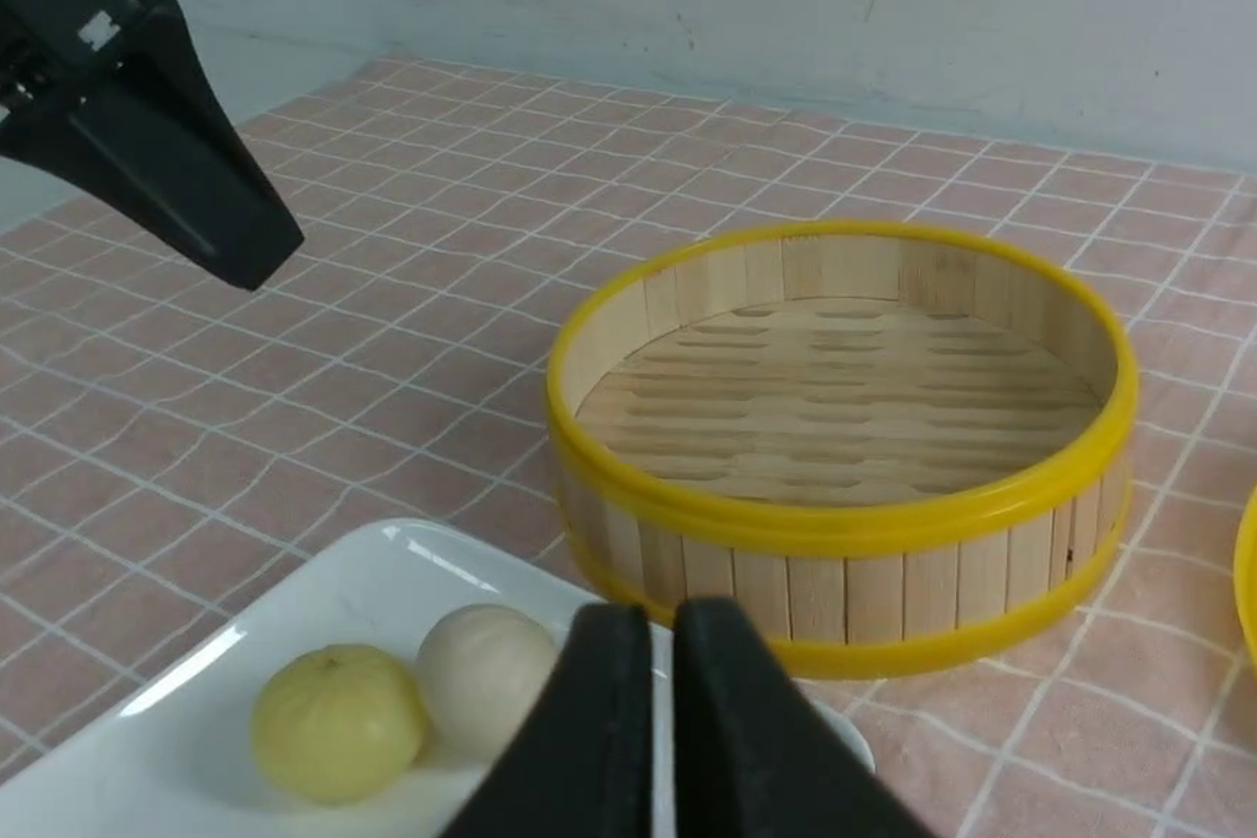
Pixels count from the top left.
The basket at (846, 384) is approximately 7.8 inches in width.
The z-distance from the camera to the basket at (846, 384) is 21.8 inches.
